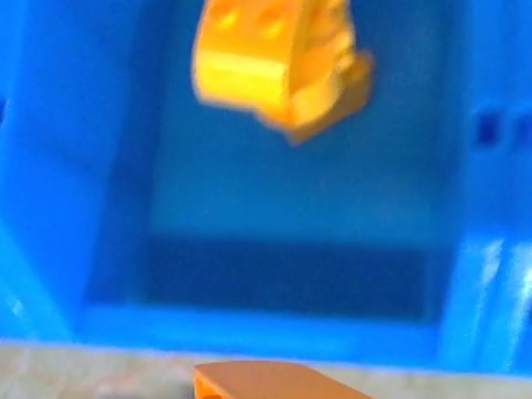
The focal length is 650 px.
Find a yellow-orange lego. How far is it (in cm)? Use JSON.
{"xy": [275, 55], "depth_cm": 21.2}
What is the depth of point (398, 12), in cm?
29.6
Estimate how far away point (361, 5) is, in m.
0.298
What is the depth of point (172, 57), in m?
0.299
